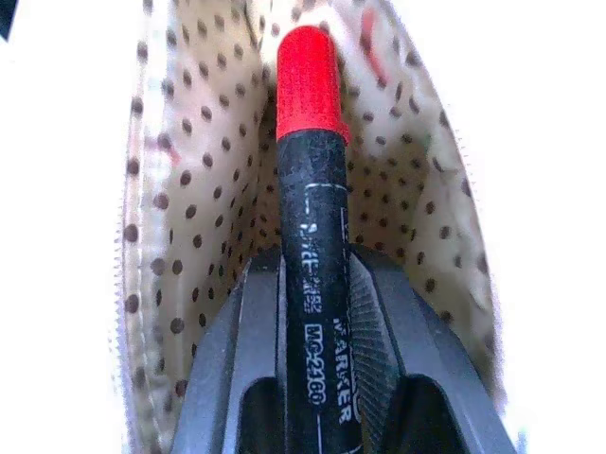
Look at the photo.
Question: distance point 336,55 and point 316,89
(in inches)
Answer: 0.7 inches

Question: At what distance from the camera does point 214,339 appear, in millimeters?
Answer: 64 millimeters

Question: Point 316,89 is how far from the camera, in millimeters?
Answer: 91 millimeters

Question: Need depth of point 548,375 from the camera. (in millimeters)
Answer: 79 millimeters

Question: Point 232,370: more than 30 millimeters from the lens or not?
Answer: yes

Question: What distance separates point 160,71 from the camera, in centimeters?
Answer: 8.0 centimeters

